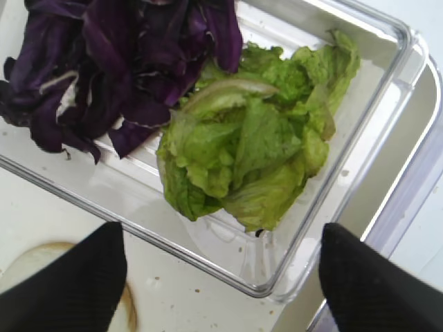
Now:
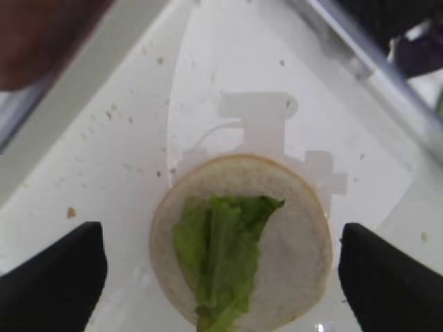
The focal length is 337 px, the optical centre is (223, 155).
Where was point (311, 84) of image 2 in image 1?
[67, 177]
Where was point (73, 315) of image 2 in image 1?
on the gripper
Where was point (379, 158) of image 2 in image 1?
[140, 213]
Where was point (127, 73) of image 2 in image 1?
out of view
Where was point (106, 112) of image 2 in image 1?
out of view
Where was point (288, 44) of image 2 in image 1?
[38, 154]
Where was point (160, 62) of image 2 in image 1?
out of view
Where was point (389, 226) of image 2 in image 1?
[170, 262]
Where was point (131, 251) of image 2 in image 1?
out of view
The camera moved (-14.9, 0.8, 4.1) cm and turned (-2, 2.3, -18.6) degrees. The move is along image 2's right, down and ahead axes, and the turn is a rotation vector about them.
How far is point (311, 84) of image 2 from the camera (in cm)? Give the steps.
In image 1: (67, 177)
Lens distortion: small
Without the rotation = (67, 177) rotated by (2, -2.3, 18.6) degrees = (53, 112)
Shift in x = 53 - 311 = -258 px
Pixels from centre = 53 - 223 = -170 px
Depth = (focal length * move right - pixels from centre * move ahead) / shift = (337 * (-14.9) - (-170) * 4.1) / (-258) = (-5021.3 - (-697)) / (-258) = -4324.3 / (-258) = 16.8 cm
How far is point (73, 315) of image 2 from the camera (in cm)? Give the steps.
In image 1: it moves with the camera, so can't triangulate
Estimated depth: about 9.8 cm
